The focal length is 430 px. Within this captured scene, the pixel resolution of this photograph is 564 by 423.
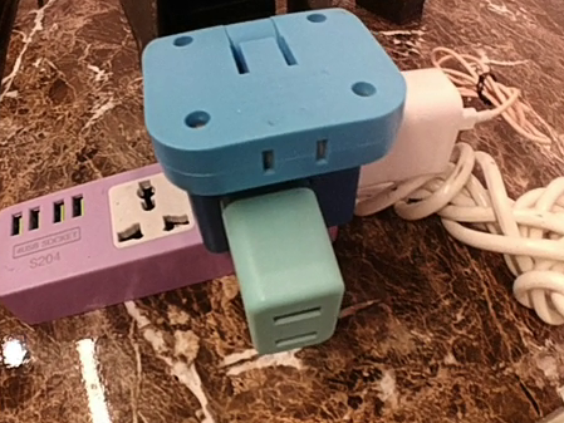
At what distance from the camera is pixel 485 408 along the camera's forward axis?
0.155 metres

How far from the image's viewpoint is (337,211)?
13.7cm

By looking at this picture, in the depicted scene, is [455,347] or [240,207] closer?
[240,207]

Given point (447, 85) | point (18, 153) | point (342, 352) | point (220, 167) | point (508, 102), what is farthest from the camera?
point (508, 102)

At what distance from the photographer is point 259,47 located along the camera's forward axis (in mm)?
110

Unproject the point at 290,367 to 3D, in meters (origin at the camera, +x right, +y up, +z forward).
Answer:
(0.004, -0.062, 0.166)

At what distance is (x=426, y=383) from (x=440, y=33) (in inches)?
11.03

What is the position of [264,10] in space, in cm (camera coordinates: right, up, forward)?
(-0.7, 10.0, 20.0)

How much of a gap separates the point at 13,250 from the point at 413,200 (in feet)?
0.587

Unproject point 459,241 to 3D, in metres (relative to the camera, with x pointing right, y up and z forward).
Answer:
(0.089, -0.014, 0.203)

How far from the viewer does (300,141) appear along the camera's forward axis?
0.095 meters

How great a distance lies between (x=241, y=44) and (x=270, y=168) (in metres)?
0.038

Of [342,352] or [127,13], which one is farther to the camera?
[342,352]

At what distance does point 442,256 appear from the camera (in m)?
0.198

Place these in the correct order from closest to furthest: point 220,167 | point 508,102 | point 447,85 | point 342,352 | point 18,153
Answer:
point 220,167 → point 447,85 → point 342,352 → point 18,153 → point 508,102

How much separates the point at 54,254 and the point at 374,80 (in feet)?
0.455

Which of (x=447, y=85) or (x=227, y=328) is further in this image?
(x=227, y=328)

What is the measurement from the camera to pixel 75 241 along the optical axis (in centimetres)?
16.3

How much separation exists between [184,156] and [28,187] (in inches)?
7.05

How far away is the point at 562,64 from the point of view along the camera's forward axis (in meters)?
0.313

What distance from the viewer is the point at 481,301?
0.184 meters

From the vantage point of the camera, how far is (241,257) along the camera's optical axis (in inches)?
4.08

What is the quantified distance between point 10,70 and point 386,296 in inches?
13.05
